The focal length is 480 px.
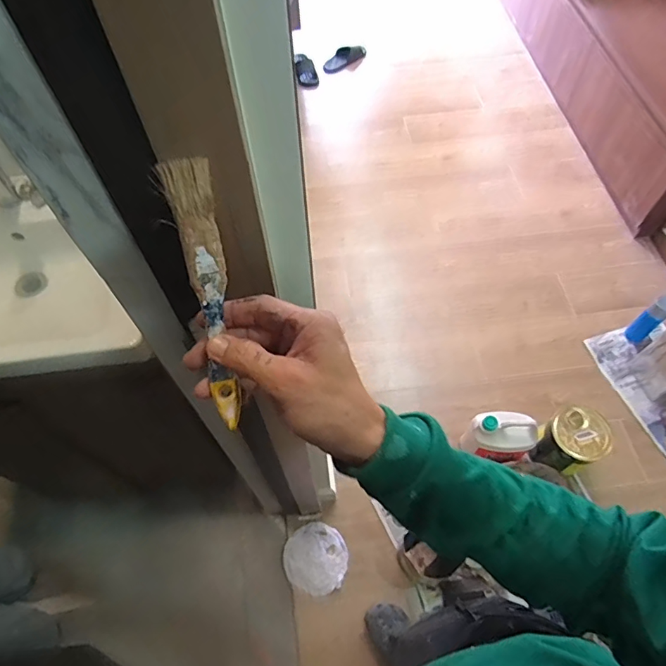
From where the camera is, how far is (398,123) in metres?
2.53

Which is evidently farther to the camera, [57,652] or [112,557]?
[112,557]

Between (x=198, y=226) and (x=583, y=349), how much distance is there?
1735 mm

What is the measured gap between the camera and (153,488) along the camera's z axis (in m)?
1.45

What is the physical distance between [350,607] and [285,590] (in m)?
0.21

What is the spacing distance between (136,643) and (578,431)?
139.7 cm

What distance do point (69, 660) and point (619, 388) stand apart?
1.84 metres

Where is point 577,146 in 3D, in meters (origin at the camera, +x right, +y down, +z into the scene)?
(1.160, -0.880, 2.300)

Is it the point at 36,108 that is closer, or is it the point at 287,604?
the point at 36,108

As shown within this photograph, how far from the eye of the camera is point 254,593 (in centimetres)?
139.0

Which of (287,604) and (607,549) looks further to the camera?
(287,604)

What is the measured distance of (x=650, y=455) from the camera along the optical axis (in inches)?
60.48

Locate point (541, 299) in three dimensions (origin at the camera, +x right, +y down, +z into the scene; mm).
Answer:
(848, -135, 1952)

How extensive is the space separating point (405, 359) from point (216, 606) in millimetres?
1001

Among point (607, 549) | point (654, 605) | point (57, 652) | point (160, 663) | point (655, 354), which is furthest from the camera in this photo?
point (655, 354)

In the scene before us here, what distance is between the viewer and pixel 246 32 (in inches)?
11.95

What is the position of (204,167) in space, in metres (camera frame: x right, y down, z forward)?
(-0.082, -0.106, 0.311)

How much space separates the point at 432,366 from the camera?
5.682 ft

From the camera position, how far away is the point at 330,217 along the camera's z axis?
2026 millimetres

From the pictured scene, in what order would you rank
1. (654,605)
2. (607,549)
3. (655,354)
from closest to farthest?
1. (654,605)
2. (607,549)
3. (655,354)

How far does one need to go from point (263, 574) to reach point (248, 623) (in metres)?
0.13

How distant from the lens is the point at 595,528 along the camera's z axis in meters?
0.33

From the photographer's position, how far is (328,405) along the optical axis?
29.1 cm
